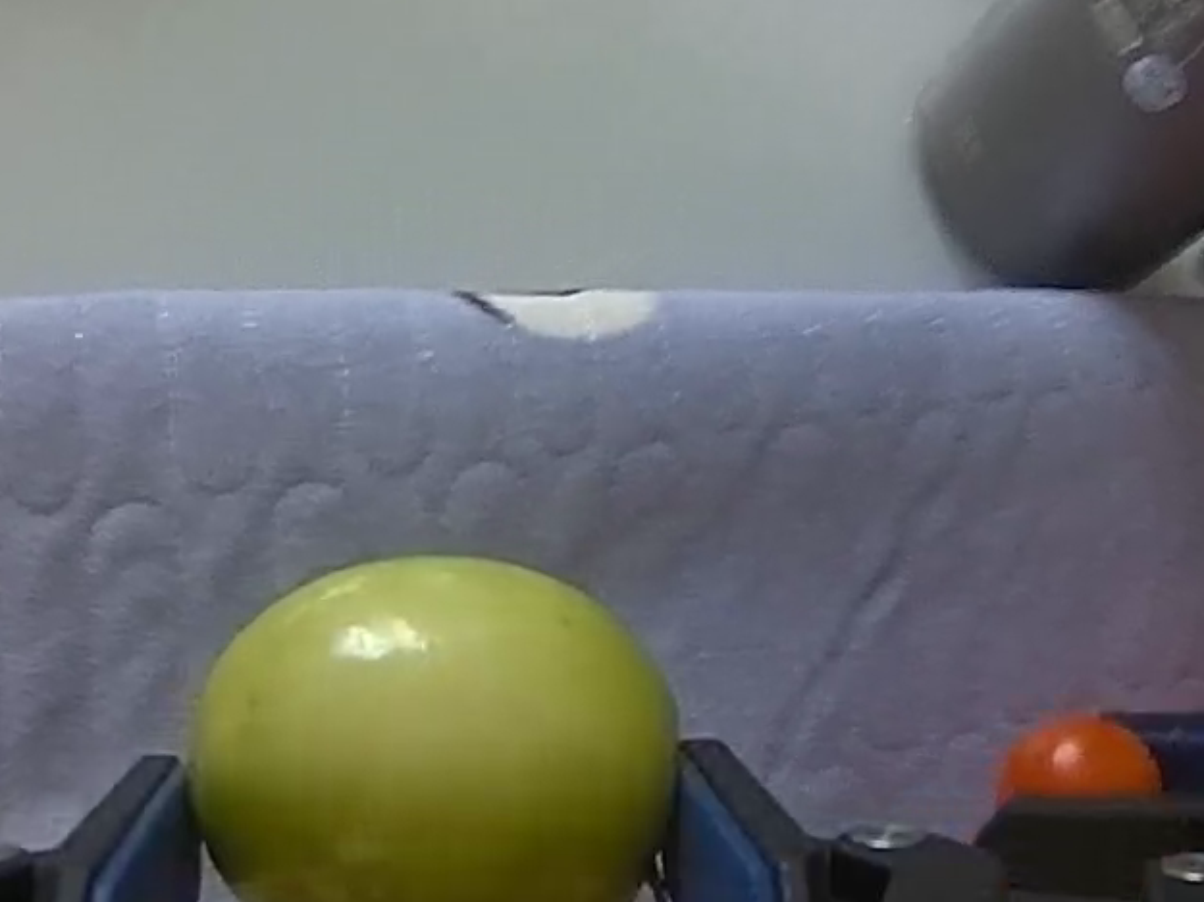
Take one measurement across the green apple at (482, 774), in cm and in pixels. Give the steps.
Actual span ~ 4.8 cm
Endpoints: (189, 774), (673, 774)
Apparent span = 673 - 189 = 484 px
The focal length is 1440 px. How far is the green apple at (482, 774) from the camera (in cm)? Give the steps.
Depth = focal length * actual span / apparent span = 1440 * 4.8 / 484 = 14.3 cm
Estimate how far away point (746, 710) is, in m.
0.263
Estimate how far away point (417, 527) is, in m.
0.257
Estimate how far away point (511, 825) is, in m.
0.131
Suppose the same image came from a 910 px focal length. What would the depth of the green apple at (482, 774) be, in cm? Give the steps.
Depth = focal length * actual span / apparent span = 910 * 4.8 / 484 = 9.0 cm
